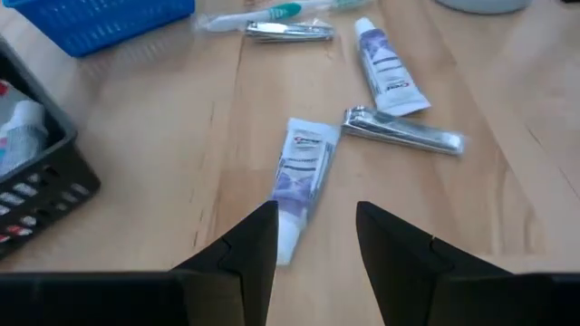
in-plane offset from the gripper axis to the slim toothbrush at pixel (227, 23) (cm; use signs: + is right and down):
[-7, -9]
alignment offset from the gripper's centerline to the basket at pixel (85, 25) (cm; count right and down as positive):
[-19, -8]
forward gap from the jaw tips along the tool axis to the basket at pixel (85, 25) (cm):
18
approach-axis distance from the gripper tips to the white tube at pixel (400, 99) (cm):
12
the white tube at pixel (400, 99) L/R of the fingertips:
right
